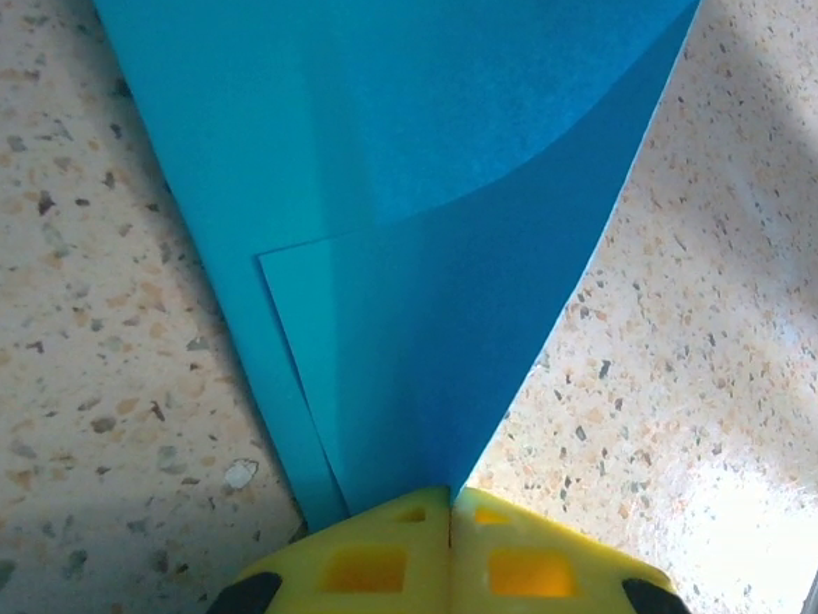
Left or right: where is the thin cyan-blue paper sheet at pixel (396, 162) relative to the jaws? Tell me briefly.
From what I can see, left.
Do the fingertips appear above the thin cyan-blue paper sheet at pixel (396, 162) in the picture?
No.
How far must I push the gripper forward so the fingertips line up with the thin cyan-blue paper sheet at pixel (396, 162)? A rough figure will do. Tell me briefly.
About 39 mm along the axis.
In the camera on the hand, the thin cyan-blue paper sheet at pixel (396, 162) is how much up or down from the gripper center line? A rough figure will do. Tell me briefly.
Roughly 52 mm up.
